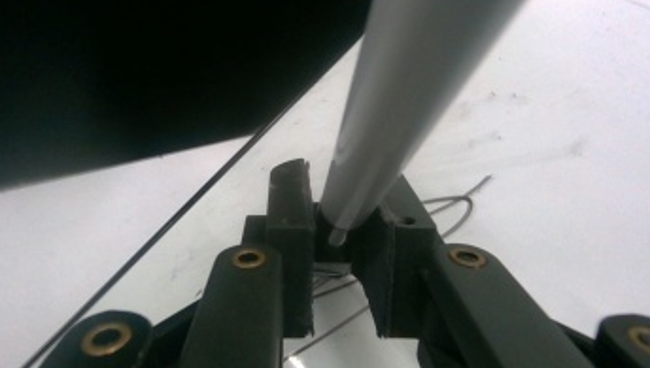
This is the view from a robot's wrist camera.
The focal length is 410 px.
farther-by point (378, 244) vs point (153, 355) = 2.6cm
distance camera to point (229, 151) = 39.5cm
point (344, 221) depth value = 9.0cm
lens-to-point (299, 316) distance = 8.1cm
depth at point (388, 217) = 8.2cm
distance camera to point (392, 244) = 7.9cm
distance from point (392, 244) to point (299, 316) = 2.3cm
